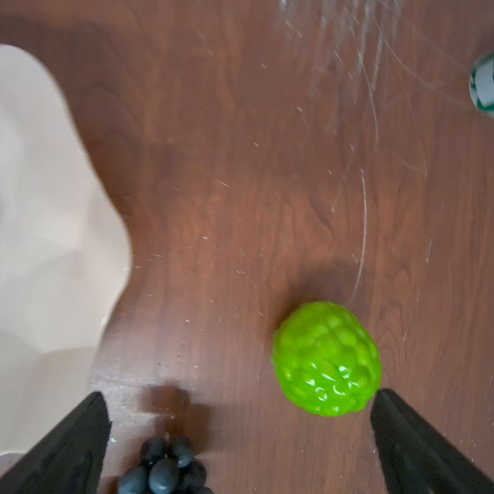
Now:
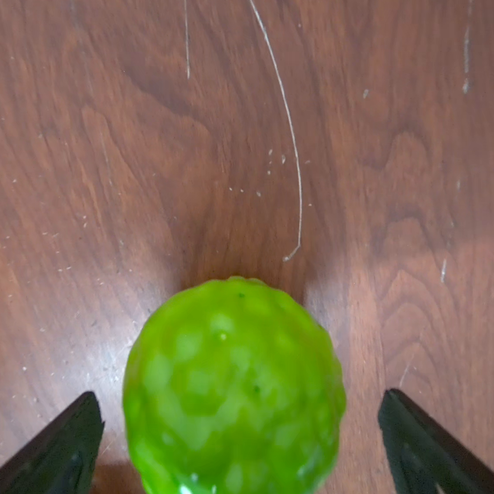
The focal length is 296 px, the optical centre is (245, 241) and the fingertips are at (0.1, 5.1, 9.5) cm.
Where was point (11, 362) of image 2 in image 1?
[181, 314]
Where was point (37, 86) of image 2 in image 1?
[271, 187]
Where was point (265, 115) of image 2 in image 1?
[355, 239]
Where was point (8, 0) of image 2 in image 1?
[276, 150]
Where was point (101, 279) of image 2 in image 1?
[255, 284]
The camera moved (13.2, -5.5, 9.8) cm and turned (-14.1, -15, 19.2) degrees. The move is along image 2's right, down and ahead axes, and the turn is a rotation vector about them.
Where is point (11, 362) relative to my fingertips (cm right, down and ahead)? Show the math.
Same point in image 1: (181, 314)
Lens distortion: small
Corrected for the turn = (181, 314) rotated by (14.1, 15, -19.2) degrees = (274, 244)
Parallax in x = 274 - 11 = 263 px
Pixels from centre = 274 - 245 = 29 px
Depth = (focal length * move right - pixels from centre * move ahead) / parallax = (296 * 13.2 - 29 * 9.8) / 263 = (3907.2 - 284.2) / 263 = 3623 / 263 = 13.8 cm
Right of the camera ≈ -11.0 cm
Down from the camera ≈ 5.3 cm
Offset = (right, down, depth) - fingertips = (-11.0, 5.3, 13.8) - (0.1, 5.1, 9.5) = (-11.1, 0.2, 4.3) cm
Is that point where the fingertips would close? no
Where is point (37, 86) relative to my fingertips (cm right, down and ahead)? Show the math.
Same point in image 1: (271, 187)
Lens distortion: small
Corrected for the turn = (271, 187) rotated by (14.1, 15, -19.2) degrees = (322, 82)
Parallax in x = 322 - 37 = 285 px
Pixels from centre = 322 - 245 = 77 px
Depth = (focal length * move right - pixels from centre * move ahead) / parallax = (296 * 13.2 - 77 * 9.8) / 285 = (3907.2 - 754.6) / 285 = 3152.6 / 285 = 11.1 cm
Right of the camera ≈ -7.8 cm
Down from the camera ≈ -5.4 cm
Offset = (right, down, depth) - fingertips = (-7.8, -5.4, 11.1) - (0.1, 5.1, 9.5) = (-7.9, -10.5, 1.6) cm
Is that point where the fingertips would close? no
